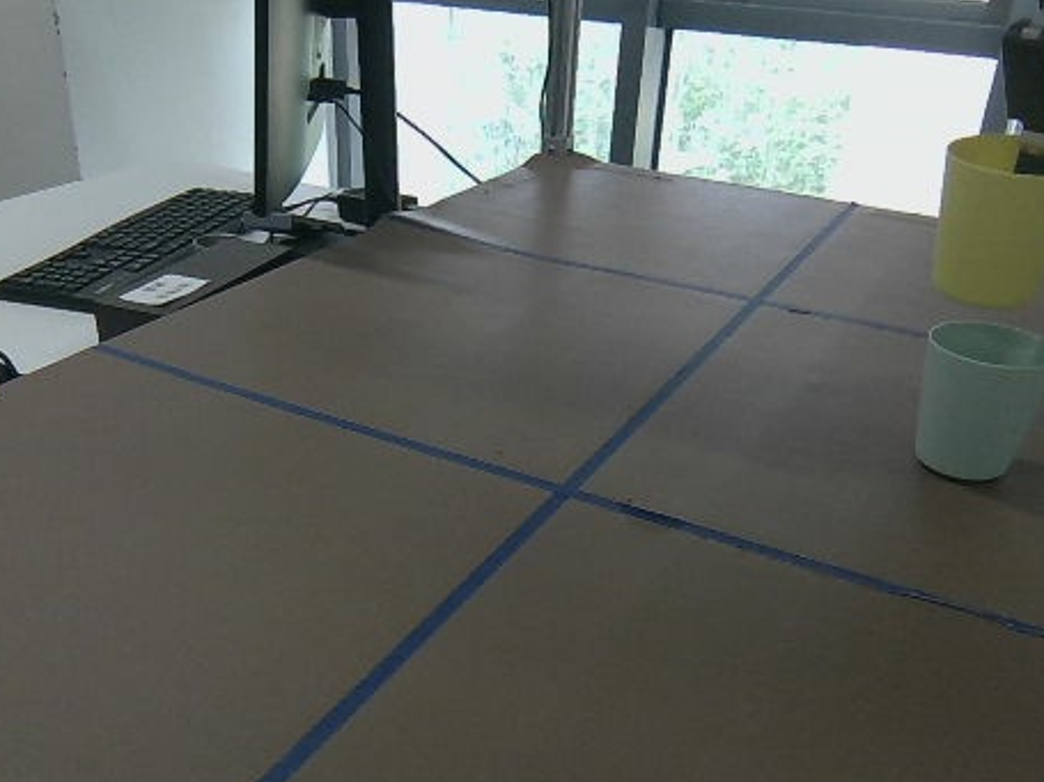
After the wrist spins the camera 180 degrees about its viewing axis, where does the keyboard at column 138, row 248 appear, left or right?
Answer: Right.
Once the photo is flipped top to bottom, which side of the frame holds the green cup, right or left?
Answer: Right.
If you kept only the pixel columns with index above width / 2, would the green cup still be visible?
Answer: Yes.
